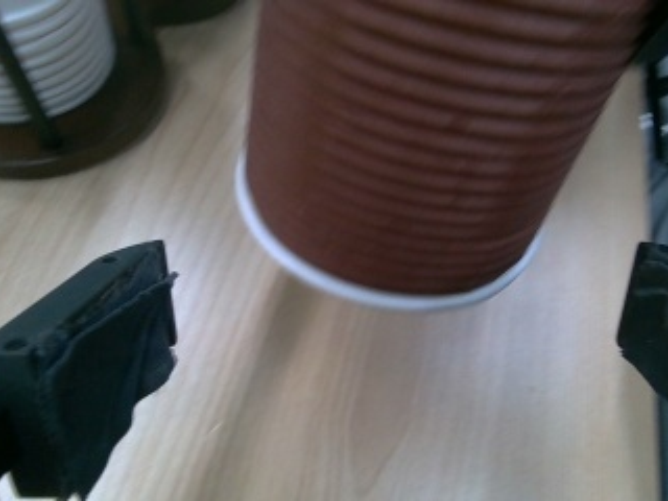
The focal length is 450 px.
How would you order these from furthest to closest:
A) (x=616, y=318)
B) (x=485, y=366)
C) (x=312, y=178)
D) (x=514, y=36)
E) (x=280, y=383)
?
1. (x=616, y=318)
2. (x=485, y=366)
3. (x=280, y=383)
4. (x=312, y=178)
5. (x=514, y=36)

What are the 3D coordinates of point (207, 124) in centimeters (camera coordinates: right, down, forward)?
(-5.9, -5.9, 21.3)

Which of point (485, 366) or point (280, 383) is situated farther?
point (485, 366)

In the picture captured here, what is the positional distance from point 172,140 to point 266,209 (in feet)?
0.410

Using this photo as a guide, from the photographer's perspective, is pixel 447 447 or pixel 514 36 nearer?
pixel 514 36

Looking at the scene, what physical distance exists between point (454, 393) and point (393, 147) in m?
0.138

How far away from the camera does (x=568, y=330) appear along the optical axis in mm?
209

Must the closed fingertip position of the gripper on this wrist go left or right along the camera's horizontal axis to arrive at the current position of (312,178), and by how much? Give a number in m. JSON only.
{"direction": "left", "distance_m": 0.018}

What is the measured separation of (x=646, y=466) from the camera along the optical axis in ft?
0.622

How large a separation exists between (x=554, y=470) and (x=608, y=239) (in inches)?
4.91

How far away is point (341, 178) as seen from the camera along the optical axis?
0.085 m

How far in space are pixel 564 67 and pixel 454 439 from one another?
151mm

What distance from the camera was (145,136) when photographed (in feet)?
0.667

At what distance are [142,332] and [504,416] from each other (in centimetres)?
16.0

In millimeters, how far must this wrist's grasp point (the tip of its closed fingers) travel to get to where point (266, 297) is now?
84

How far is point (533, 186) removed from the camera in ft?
0.283

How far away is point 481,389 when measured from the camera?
0.619 ft

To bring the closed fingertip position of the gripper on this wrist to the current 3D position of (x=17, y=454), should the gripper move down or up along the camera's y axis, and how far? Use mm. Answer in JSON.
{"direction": "down", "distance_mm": 20}

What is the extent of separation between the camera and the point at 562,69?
68 millimetres

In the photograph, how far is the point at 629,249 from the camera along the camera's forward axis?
237 mm

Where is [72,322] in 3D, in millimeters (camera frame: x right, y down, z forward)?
(-37, 10, 64)

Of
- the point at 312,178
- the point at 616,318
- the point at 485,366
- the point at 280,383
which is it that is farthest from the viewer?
the point at 616,318

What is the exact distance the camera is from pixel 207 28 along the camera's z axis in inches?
9.31

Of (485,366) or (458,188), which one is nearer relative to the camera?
(458,188)

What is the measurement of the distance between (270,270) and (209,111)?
0.085 metres

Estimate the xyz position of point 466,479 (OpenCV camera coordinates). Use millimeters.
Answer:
(51, 88, 173)

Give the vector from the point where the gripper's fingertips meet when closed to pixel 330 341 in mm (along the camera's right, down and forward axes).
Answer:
(-14, 29, 71)
